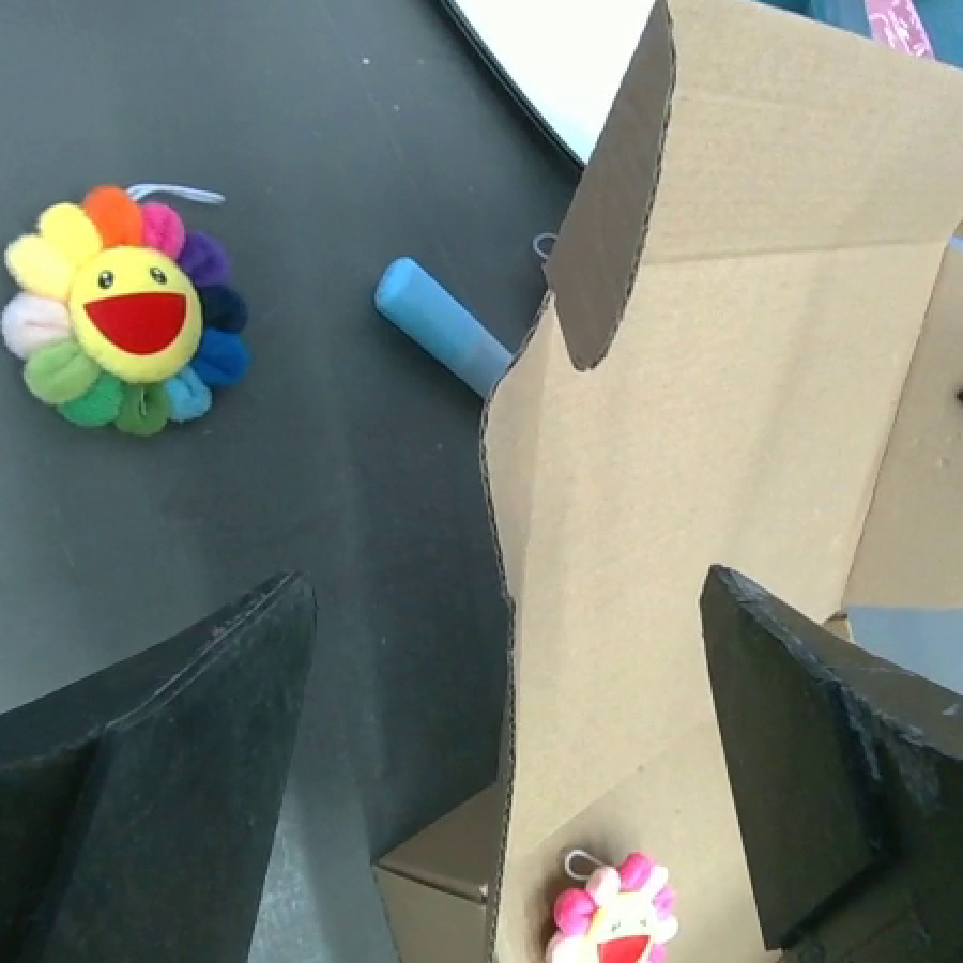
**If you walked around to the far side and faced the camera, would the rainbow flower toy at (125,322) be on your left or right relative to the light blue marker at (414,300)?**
right

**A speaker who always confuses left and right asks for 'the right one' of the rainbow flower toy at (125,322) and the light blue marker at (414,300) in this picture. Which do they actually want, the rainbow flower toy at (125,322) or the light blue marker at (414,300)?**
the rainbow flower toy

